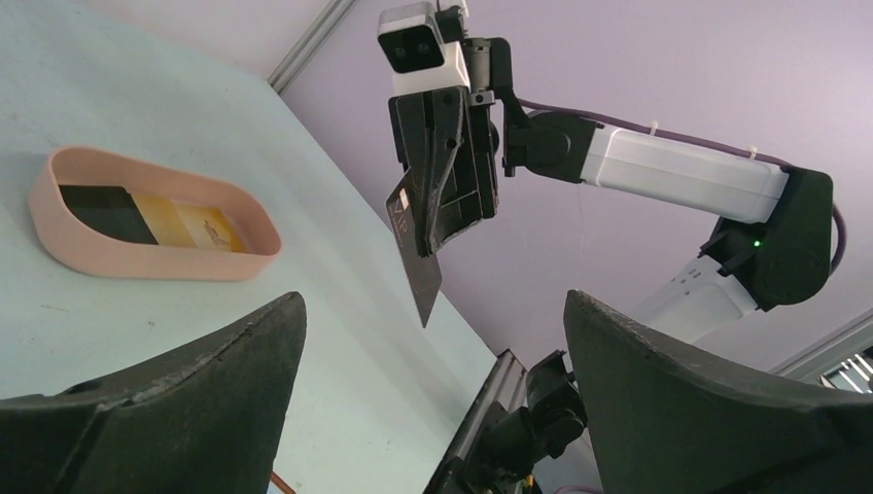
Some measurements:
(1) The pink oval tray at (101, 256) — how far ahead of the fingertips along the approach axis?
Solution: 4.2 inches
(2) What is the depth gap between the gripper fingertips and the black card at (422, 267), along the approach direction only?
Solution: 3.4 inches
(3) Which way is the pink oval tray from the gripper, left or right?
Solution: left
